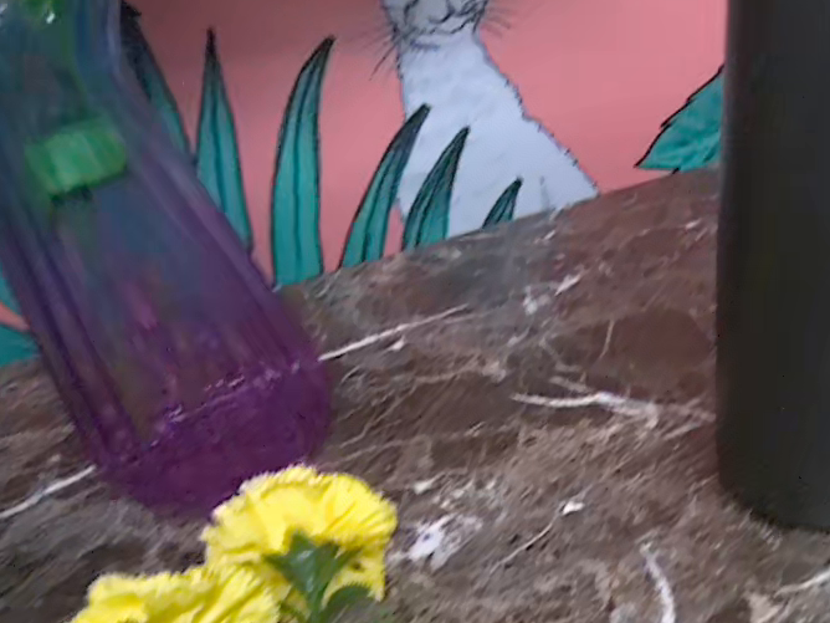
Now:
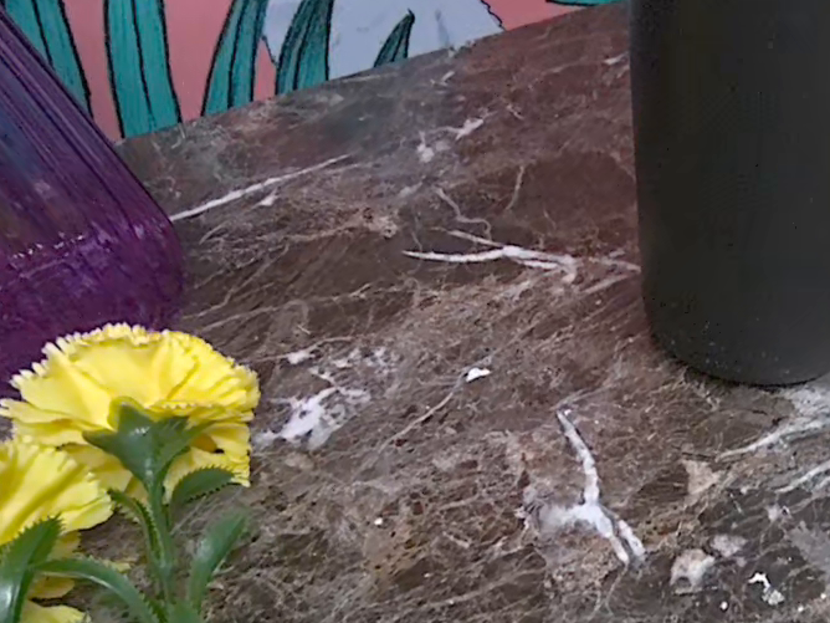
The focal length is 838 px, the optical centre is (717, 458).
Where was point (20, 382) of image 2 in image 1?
[221, 514]
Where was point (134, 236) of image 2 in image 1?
[291, 374]
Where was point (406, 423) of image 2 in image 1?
[513, 549]
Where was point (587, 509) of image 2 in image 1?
out of view
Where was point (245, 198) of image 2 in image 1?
[379, 342]
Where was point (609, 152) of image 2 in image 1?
[687, 309]
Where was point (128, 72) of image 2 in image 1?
[285, 230]
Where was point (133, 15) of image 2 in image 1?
[295, 186]
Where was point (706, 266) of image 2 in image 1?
[772, 432]
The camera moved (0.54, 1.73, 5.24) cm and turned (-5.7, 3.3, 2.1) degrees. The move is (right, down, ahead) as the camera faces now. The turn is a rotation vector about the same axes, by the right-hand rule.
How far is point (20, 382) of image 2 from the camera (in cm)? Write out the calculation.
Same point in image 1: (221, 514)
Lens distortion: small
With the camera's turn undone = (221, 514) rotated by (5.7, -3.3, -2.1) degrees = (156, 451)
Parallax in x = 156 − 20 = 136 px
Pixels from centre = 156 − 717 = -561 px
Depth = (focal length × move right − pixels from centre × move ahead) ÷ parallax = (838 × 0.54 − (-561) × 5.24) ÷ 136 = (452.52 − (-2939.64)) ÷ 136 = 3392.16 ÷ 136 = 24.9 cm
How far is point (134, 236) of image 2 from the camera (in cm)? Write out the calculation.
Same point in image 1: (291, 374)
Lens distortion: small, but non-square pixels can throw off triangulation
Depth ≈ 32.6 cm
